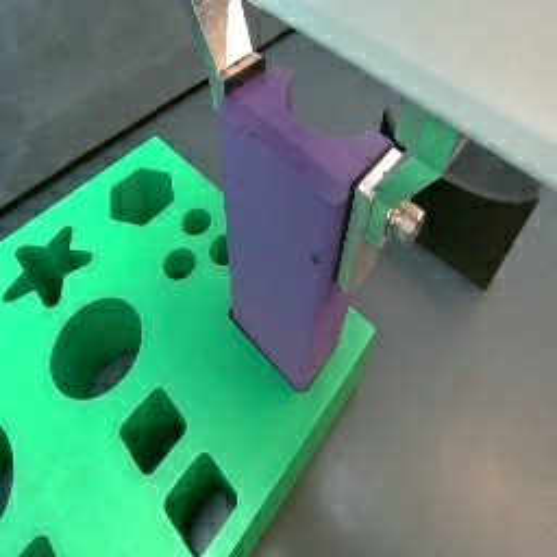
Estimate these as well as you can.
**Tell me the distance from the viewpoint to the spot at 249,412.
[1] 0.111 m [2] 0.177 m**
2

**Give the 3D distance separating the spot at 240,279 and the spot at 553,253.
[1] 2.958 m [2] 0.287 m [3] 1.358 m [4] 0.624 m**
2

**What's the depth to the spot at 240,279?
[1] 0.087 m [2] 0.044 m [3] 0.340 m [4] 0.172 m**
4

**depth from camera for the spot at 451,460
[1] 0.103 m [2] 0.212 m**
2

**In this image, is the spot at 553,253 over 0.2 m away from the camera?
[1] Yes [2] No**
1

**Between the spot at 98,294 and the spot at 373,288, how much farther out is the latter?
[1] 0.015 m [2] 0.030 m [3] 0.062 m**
3

